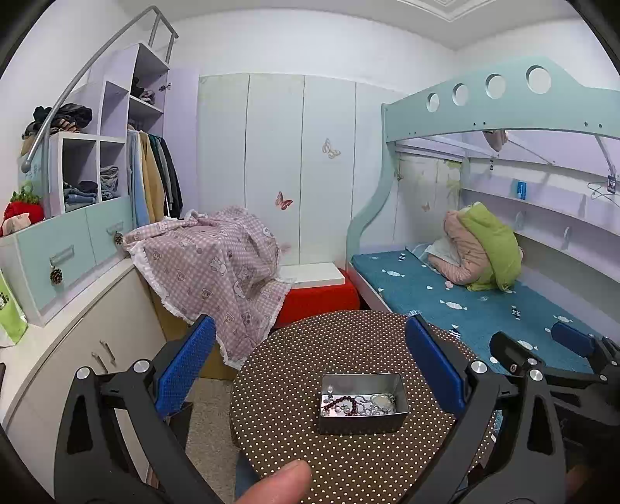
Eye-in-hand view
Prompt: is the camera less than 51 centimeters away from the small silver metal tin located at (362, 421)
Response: Yes

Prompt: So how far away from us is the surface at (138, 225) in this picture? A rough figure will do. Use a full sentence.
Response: The camera's distance to the surface at (138, 225) comes out to 96 centimeters.

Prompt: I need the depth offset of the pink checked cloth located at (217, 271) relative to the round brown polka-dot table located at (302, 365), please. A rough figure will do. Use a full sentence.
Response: The distance from the camera to the pink checked cloth located at (217, 271) exceeds that to the round brown polka-dot table located at (302, 365) by 47 centimeters.

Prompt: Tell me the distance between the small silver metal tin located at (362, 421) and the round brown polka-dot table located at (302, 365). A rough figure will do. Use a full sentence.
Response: The real-world distance between the small silver metal tin located at (362, 421) and the round brown polka-dot table located at (302, 365) is approximately 22 centimeters.

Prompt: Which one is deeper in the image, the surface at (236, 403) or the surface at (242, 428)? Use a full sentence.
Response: Between the surface at (236, 403) and the surface at (242, 428), the one that lies farther from the camera is the surface at (236, 403).

